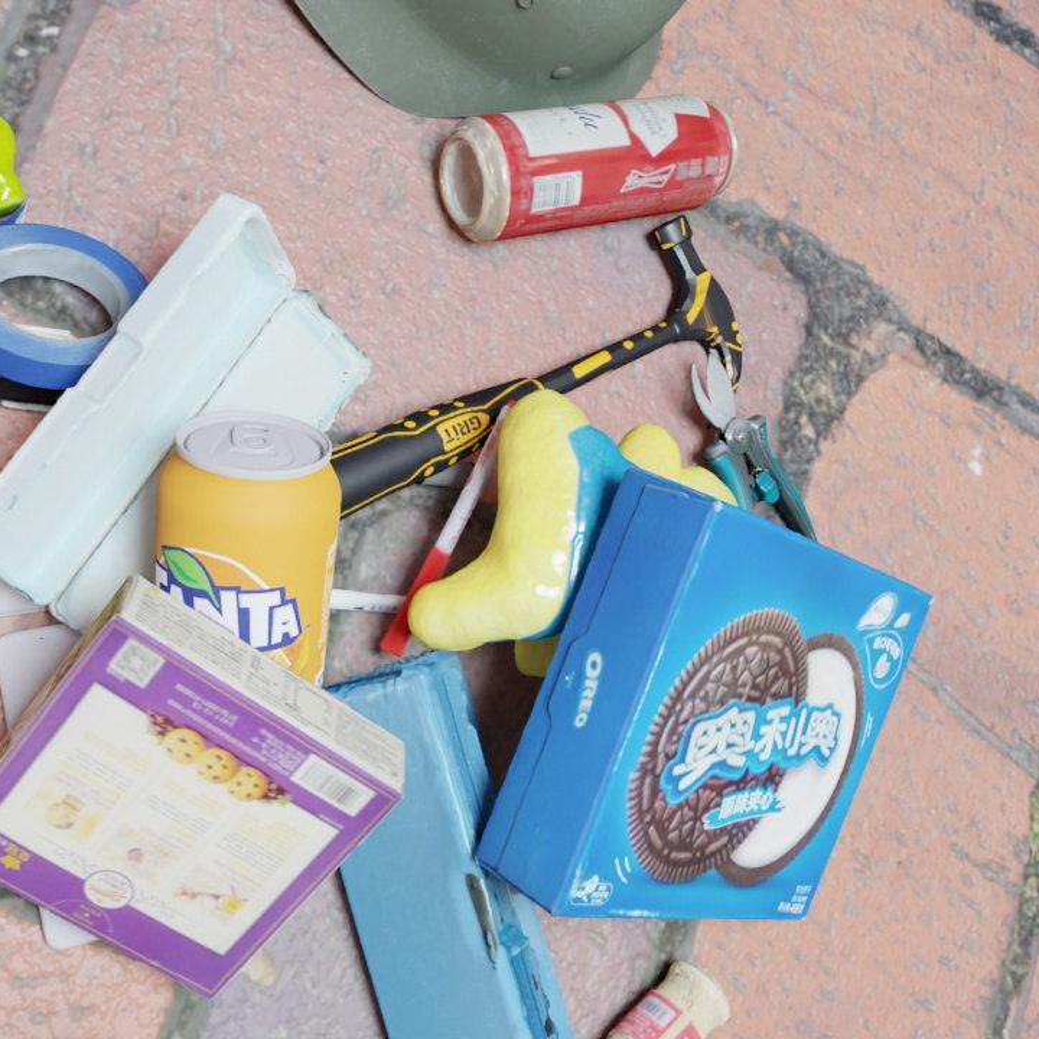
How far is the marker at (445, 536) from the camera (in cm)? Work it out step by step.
Edge pixels: (510, 409), (387, 654)
True size across the line of sight ≈ 13.9 cm
Size in pixels = √((510 − 387)² + (654 − 409)²) = 274 px
Focal length ≈ 1320 px
Distance = focal length × true size ÷ size in pixels = 1320 × 13.9 ÷ 274 = 67.0 cm
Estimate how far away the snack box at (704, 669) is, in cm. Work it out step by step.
Edge pixels: (745, 510), (582, 918)
True size across the line of sight ≈ 21.9 cm
Size in pixels = √((745 − 582)² + (918 − 510)²) = 439 px
Distance = focal length × true size ÷ size in pixels = 1320 × 21.9 ÷ 439 = 65.8 cm
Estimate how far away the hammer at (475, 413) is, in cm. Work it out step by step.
Edge pixels: (332, 450), (733, 312)
True size across the line of sight ≈ 23.0 cm
Size in pixels = √((733 − 332)² + (450 − 312)²) = 424 px
Distance = focal length × true size ÷ size in pixels = 1320 × 23.0 ÷ 424 = 71.6 cm
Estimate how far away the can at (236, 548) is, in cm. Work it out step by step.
Edge pixels: (292, 418), (292, 672)
True size across the line of sight ≈ 11.4 cm
Size in pixels = 672 − 418 = 254 px
Distance = focal length × true size ÷ size in pixels = 1320 × 11.4 ÷ 254 = 59.2 cm
